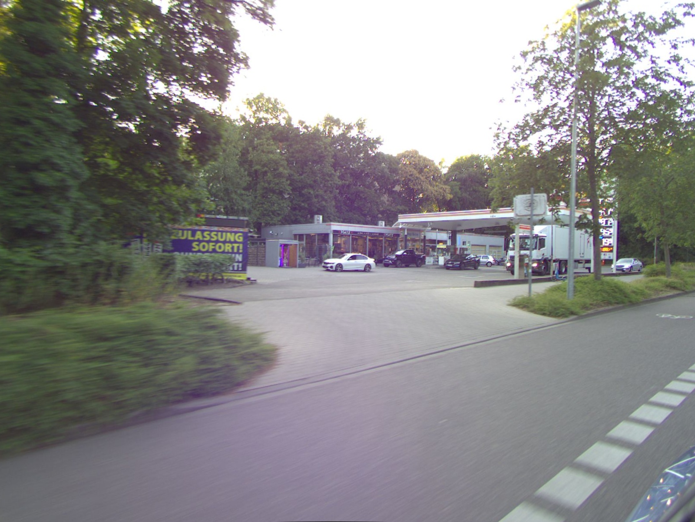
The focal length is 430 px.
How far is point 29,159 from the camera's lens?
9.45m

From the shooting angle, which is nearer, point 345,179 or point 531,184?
point 531,184

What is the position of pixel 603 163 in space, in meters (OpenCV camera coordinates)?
(8.26, -3.03, 14.18)

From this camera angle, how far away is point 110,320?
4613mm

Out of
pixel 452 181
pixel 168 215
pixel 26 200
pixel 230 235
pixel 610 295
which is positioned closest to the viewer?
pixel 26 200

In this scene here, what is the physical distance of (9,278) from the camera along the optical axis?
8.09 m

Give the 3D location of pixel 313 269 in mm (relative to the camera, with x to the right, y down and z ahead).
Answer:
(-2690, 646, 34286)

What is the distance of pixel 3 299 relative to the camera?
8213mm

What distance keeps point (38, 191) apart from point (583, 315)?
45.3ft

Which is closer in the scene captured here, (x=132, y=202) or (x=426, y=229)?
(x=132, y=202)

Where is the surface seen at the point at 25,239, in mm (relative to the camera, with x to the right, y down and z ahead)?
(-7597, -490, 9907)

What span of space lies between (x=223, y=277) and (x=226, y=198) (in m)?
34.0

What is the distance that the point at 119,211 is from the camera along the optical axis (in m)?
15.7

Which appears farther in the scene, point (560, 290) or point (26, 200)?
point (560, 290)

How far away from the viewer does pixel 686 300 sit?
52.4 feet

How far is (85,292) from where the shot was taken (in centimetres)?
925

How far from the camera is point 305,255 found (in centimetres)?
3755

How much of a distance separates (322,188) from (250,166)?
13.0 meters

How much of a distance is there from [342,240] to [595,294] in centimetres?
5232

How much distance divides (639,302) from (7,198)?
1837 centimetres

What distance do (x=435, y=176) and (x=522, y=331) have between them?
70596 millimetres

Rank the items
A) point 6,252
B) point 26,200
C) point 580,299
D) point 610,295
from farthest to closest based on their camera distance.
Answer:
point 610,295
point 580,299
point 26,200
point 6,252

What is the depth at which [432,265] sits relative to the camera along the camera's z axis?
4274cm
